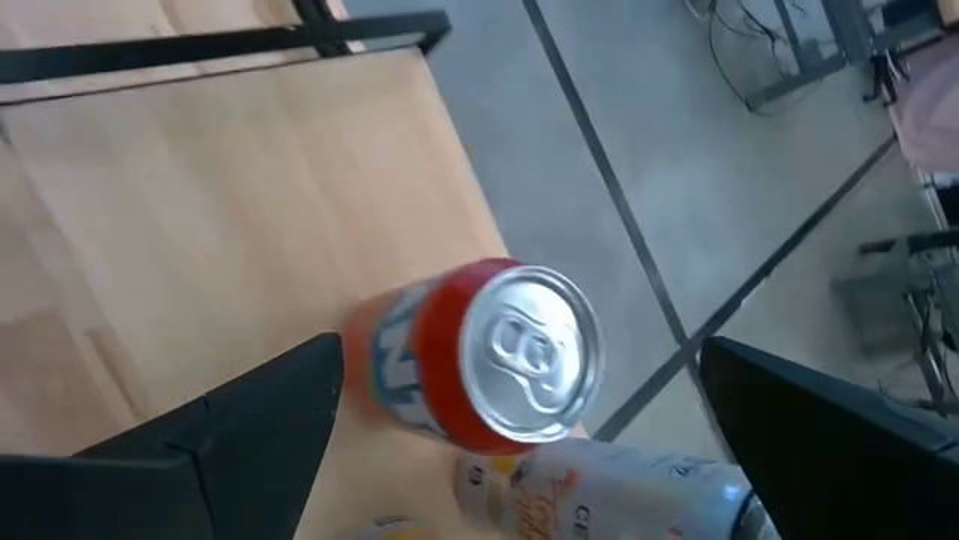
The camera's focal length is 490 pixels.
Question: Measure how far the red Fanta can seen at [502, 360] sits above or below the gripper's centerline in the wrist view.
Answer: 2 cm down.

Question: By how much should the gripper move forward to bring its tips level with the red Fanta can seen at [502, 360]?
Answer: 3 cm.

